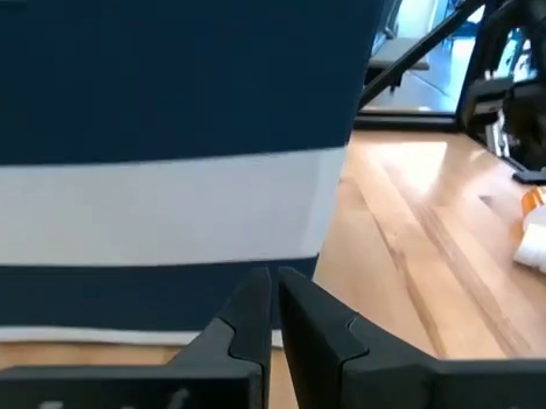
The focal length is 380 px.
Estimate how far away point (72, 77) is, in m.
0.151
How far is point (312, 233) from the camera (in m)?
0.199
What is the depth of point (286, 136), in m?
0.168
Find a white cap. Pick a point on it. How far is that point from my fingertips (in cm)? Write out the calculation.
Where the fingertips would meet: pixel (270, 279), depth ≈ 11.0 cm
White cap: pixel (533, 248), depth ≈ 32.6 cm
Ahead = object depth - fingertip depth = 32.6 - 11.0 = 21.6 cm
Right of the fingertips ≈ 25.0 cm
Down from the fingertips ≈ 1.2 cm
Straight-line distance = sqrt(ahead^2 + right^2 + down^2) = sqrt(21.6^2 + 25.0^2 + 1.2^2) = 33.1 cm
